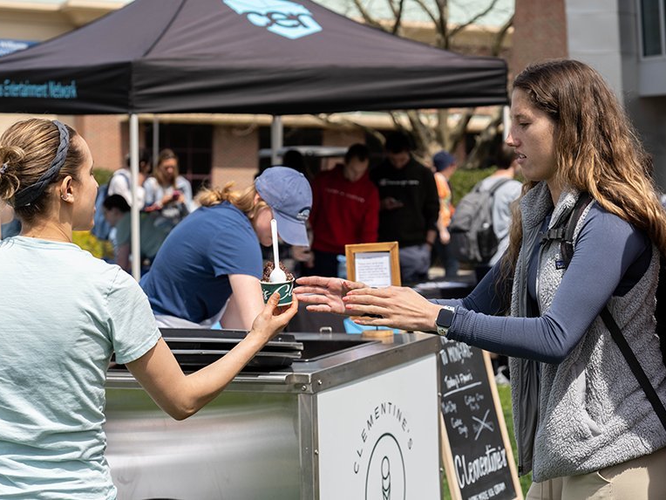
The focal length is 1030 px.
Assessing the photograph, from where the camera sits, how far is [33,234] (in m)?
2.30

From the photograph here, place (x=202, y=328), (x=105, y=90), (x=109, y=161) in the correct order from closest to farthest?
(x=202, y=328), (x=105, y=90), (x=109, y=161)

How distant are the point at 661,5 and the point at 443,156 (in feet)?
26.2

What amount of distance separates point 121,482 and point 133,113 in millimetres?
3260

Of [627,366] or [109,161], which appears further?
[109,161]

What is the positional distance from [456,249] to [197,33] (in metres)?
3.42

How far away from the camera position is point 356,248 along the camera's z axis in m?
4.52

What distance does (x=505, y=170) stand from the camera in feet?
30.2

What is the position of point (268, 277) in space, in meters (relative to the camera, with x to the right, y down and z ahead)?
(-0.19, 0.08, 2.94)

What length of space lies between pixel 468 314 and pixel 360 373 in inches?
42.2

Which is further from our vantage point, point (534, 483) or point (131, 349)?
point (534, 483)

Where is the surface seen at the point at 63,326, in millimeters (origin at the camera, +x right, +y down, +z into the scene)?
(-574, 163, 2189)

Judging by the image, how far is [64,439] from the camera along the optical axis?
2228 mm

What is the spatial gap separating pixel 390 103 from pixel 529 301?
4607mm

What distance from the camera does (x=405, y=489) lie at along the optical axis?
384 cm

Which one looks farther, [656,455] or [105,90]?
[105,90]

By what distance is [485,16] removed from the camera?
2559 cm

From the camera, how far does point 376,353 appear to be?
12.0ft

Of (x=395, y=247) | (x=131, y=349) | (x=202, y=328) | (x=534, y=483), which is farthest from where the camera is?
(x=395, y=247)

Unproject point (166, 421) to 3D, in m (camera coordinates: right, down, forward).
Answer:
(-0.55, 0.57, 3.42)

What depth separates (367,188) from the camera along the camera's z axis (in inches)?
356

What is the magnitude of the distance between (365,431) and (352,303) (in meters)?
1.08

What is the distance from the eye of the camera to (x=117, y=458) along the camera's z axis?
3.50 m
